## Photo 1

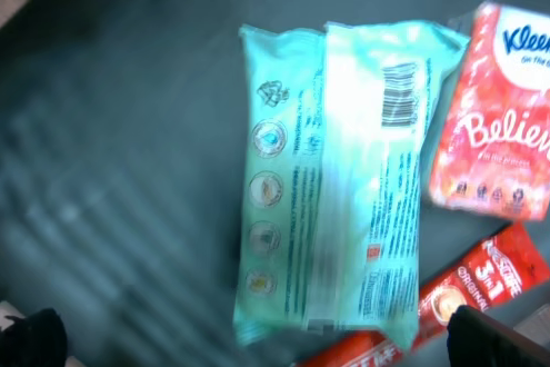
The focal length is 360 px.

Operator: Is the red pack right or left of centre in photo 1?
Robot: Right
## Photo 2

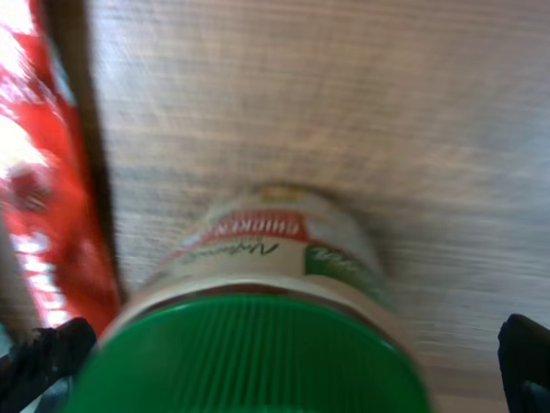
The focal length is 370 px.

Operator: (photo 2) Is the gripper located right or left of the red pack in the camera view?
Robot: Right
